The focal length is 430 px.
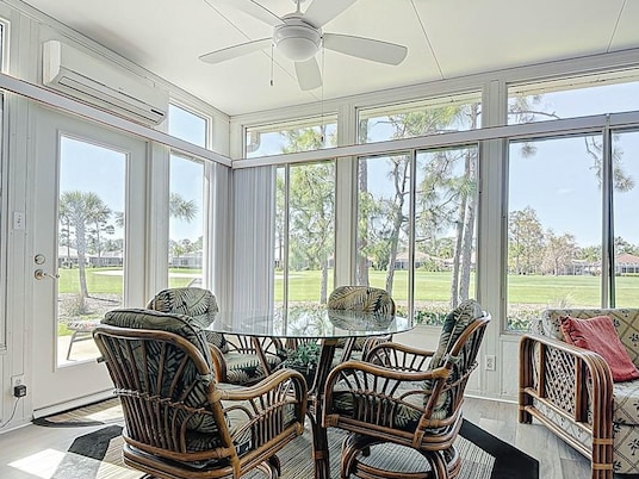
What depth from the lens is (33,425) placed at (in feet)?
9.37

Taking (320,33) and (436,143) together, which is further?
(436,143)

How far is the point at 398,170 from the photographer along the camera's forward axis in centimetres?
401

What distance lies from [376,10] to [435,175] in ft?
4.99

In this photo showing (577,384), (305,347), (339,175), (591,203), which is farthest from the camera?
(339,175)

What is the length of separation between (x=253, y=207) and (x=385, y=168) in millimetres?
1504

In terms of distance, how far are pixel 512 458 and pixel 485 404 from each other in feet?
3.34

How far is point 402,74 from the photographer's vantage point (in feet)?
12.4

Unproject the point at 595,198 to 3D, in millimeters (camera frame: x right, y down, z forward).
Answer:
(2157, -320, 3311)

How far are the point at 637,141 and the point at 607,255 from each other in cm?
88

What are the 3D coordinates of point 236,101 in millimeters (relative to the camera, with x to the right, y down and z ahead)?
(-838, -1398, 4506)

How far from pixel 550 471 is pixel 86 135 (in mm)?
3799

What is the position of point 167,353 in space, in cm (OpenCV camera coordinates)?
(-48, 36, 138)

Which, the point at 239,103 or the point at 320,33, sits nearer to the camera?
the point at 320,33

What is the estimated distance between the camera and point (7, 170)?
9.39ft

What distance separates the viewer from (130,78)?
349 cm

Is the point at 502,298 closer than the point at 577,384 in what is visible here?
No

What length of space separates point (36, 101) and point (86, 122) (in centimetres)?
45

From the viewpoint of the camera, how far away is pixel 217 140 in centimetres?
478

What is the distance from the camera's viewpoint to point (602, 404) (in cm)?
204

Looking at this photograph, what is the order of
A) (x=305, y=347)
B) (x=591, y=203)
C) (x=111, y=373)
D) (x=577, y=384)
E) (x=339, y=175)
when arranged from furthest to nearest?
(x=339, y=175) → (x=591, y=203) → (x=305, y=347) → (x=577, y=384) → (x=111, y=373)

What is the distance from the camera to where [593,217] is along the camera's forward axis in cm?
331

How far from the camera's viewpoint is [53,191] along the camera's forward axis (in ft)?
10.3
